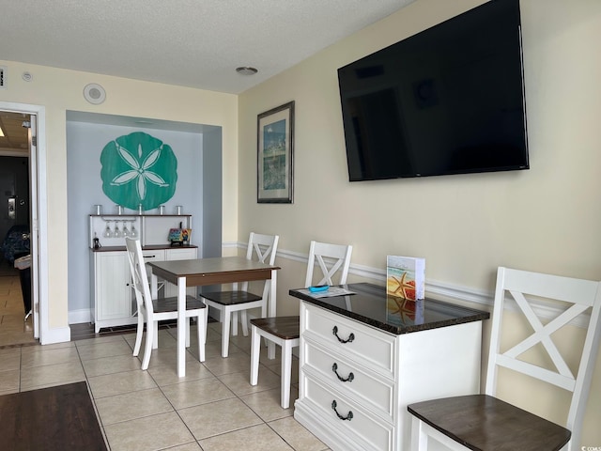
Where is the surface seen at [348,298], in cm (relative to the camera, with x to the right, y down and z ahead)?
(27, 40, 244)

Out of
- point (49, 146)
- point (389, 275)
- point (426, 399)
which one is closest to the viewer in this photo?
point (426, 399)

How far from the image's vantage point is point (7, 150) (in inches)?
390

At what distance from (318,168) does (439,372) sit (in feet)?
6.25

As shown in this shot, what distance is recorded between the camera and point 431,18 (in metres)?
2.45

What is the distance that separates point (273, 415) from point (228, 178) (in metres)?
2.77

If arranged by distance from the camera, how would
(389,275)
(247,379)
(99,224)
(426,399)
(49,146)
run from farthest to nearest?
(99,224), (49,146), (247,379), (389,275), (426,399)

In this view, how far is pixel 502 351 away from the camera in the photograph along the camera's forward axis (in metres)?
2.08

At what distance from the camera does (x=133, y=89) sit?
428 centimetres

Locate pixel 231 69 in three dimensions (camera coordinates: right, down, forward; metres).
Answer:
(-0.60, -1.37, 3.88)

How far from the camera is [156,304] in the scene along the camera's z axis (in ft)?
11.7

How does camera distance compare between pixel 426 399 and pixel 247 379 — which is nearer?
pixel 426 399

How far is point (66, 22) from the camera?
291 centimetres

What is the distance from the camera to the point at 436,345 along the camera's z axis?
1.94 metres

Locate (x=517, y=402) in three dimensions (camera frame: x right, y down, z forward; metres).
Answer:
(0.99, 0.80, 2.01)

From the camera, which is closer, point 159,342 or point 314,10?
point 314,10

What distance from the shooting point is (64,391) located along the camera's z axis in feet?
9.57

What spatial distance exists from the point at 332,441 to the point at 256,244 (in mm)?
2192

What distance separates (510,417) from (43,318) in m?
3.76

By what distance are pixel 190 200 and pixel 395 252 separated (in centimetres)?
321

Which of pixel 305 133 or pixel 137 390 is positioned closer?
pixel 137 390

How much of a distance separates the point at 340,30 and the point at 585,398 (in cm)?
252

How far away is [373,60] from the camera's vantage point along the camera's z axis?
2.62 metres
